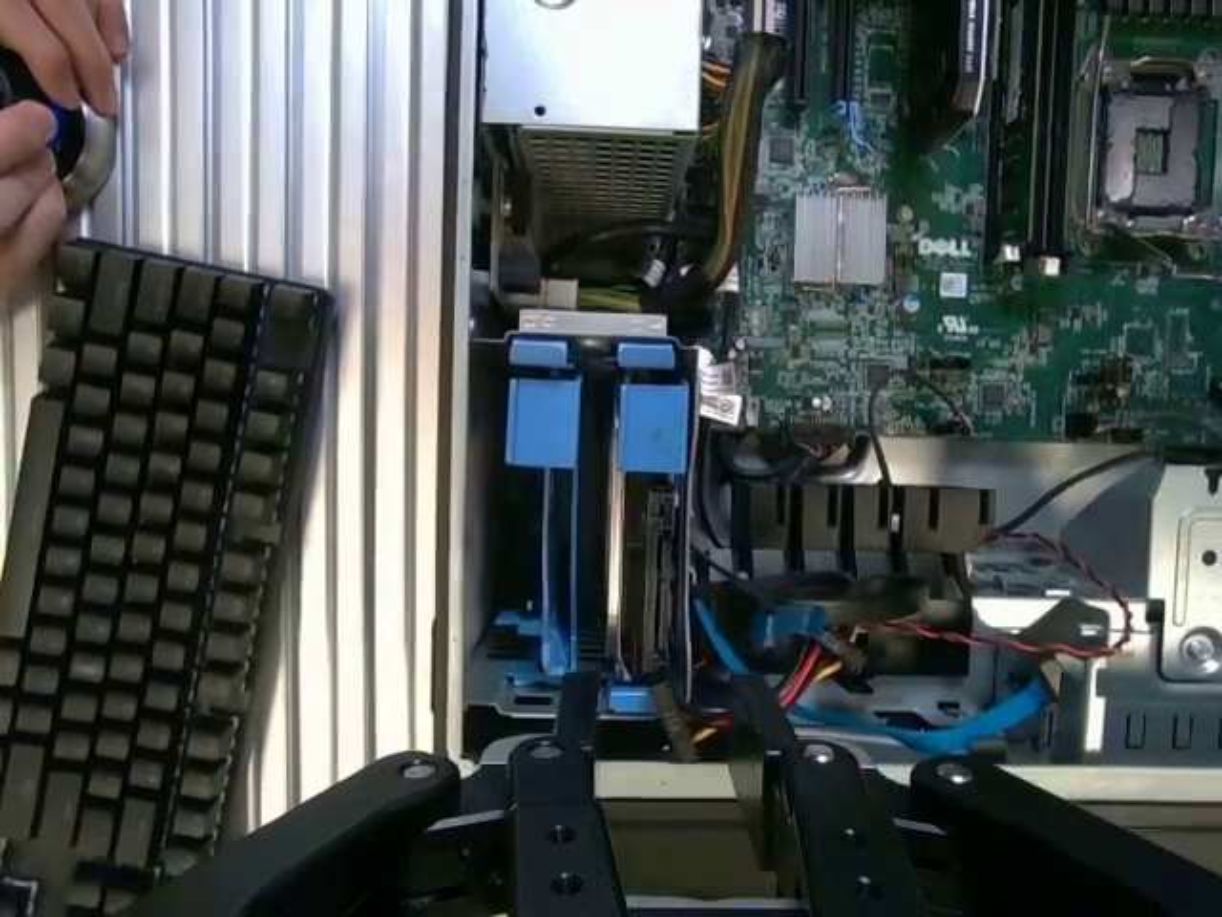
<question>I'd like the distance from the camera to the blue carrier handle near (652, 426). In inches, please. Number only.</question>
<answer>9.0</answer>
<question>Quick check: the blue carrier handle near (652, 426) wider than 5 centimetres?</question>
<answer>no</answer>
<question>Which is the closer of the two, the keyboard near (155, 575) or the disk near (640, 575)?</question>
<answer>disk</answer>
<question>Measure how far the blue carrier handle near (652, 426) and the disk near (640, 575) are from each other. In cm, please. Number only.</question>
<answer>4.7</answer>
